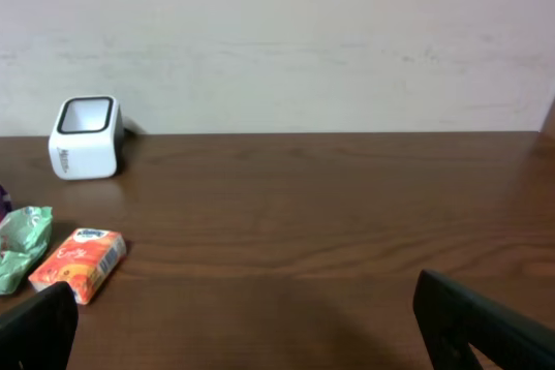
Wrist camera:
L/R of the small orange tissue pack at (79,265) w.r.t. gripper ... Left.
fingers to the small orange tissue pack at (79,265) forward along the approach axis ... 0.166 m.
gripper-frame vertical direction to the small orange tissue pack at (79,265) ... Down.
